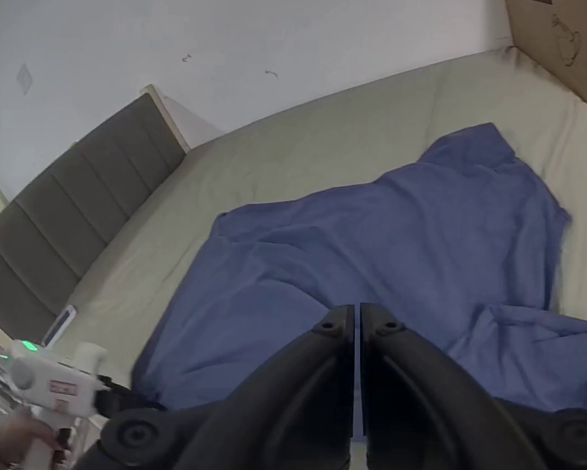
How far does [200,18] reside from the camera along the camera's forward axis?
1.020 m

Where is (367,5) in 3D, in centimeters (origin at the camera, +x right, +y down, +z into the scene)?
(22.6, -78.0, 83.8)

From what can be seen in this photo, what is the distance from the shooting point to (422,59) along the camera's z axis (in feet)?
3.018

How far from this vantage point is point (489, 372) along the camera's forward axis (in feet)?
0.772

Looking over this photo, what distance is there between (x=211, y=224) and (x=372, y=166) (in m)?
0.395

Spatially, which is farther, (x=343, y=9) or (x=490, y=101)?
(x=343, y=9)

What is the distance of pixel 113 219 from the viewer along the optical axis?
1.076 m

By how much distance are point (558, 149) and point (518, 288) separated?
0.294 meters

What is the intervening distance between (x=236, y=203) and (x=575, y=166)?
0.709m

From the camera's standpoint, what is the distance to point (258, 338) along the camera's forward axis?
1.367 ft

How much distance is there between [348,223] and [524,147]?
0.338 metres

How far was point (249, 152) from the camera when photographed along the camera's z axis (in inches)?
39.54

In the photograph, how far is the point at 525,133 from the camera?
1.435ft

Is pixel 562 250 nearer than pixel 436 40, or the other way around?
pixel 562 250

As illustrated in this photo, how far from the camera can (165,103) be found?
4.450 ft

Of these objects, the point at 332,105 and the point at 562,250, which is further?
the point at 332,105

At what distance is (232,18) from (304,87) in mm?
409

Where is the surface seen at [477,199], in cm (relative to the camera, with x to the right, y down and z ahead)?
(25.9, -4.5, 38.6)

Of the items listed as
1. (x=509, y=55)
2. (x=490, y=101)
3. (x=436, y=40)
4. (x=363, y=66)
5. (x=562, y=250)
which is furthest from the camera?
(x=363, y=66)

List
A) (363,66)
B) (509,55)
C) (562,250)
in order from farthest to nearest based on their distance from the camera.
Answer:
(363,66)
(509,55)
(562,250)

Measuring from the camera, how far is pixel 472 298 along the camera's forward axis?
0.995 feet

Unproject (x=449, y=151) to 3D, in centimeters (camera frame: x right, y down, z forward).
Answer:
(26.8, -14.0, 47.5)

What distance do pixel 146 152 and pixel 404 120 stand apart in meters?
1.082
